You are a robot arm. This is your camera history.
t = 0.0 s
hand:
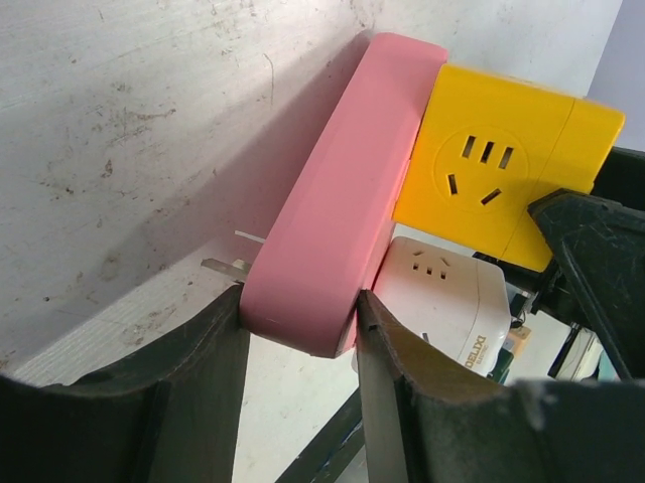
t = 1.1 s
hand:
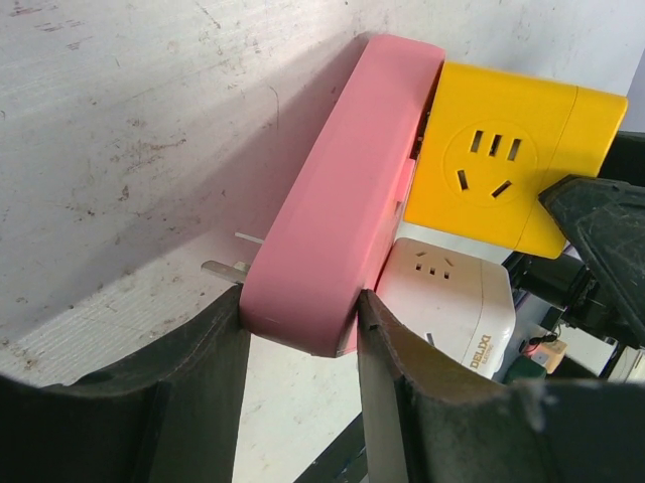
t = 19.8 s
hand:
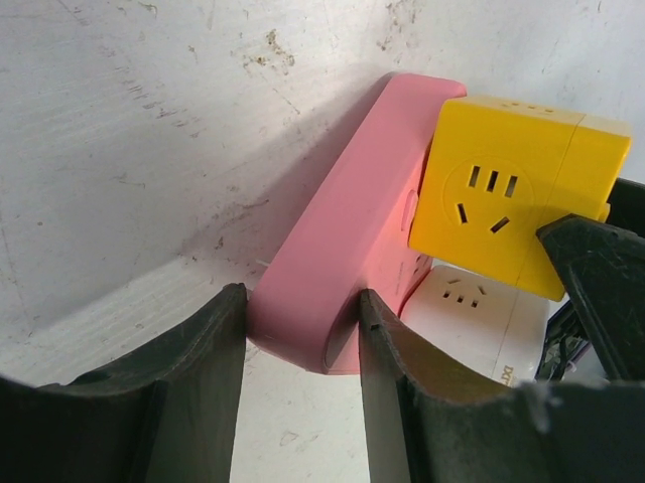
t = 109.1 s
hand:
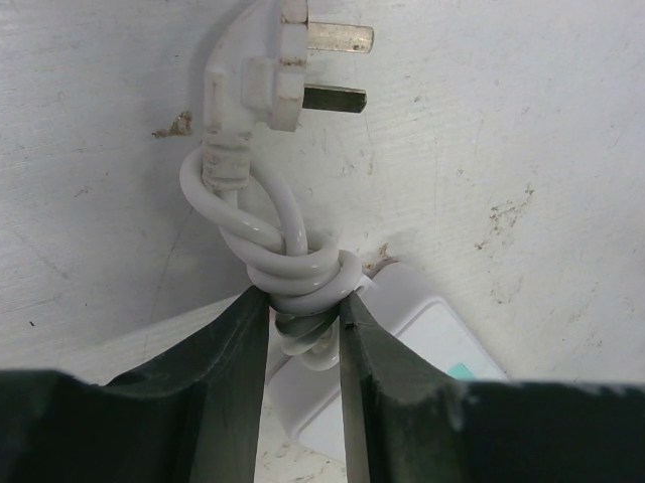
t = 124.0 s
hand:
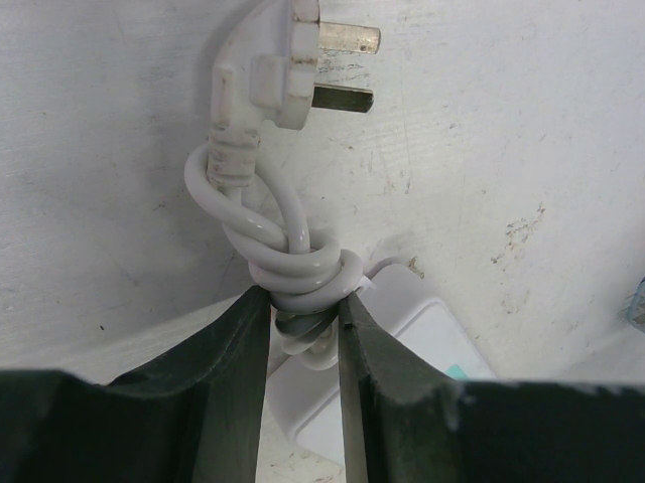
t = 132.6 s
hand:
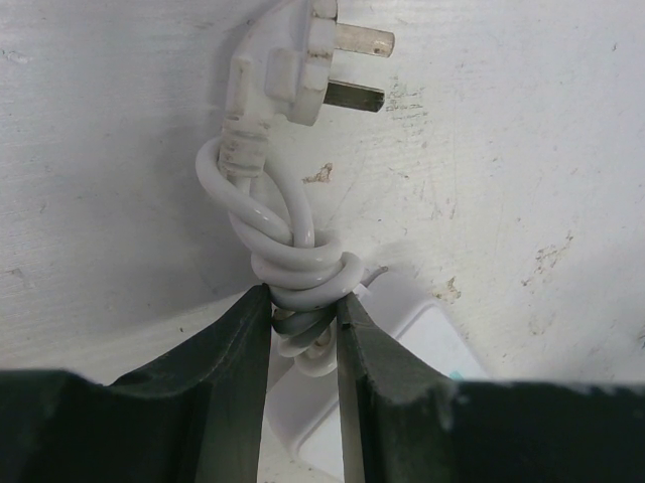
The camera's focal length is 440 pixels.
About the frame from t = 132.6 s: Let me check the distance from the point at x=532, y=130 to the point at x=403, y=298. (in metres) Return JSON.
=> {"value_m": 0.094}
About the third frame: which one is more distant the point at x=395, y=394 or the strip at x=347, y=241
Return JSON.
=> {"value": "strip at x=347, y=241"}
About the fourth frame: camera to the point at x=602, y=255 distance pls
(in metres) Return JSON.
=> {"value_m": 0.263}
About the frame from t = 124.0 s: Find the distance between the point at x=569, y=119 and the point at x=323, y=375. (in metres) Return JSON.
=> {"value_m": 0.158}
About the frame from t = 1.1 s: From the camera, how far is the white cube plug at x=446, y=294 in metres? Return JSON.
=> {"value_m": 0.183}
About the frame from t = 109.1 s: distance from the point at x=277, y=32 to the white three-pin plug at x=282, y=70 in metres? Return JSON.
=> {"value_m": 0.010}
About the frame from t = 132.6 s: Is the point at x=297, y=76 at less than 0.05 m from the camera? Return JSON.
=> {"value": false}
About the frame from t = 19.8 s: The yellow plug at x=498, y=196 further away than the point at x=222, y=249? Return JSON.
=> {"value": false}
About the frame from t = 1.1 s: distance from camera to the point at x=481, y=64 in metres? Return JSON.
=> {"value_m": 0.266}
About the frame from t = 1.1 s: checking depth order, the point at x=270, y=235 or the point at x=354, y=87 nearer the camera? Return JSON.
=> {"value": "point at x=270, y=235"}
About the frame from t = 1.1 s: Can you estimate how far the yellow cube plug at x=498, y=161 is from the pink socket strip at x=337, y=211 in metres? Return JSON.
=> {"value_m": 0.060}
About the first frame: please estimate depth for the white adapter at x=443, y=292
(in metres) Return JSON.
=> {"value_m": 0.184}
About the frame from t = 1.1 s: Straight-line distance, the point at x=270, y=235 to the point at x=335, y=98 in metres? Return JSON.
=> {"value_m": 0.086}
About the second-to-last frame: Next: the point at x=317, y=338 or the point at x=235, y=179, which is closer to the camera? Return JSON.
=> {"value": "point at x=235, y=179"}
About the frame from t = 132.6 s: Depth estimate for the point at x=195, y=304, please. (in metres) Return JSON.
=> {"value_m": 0.151}
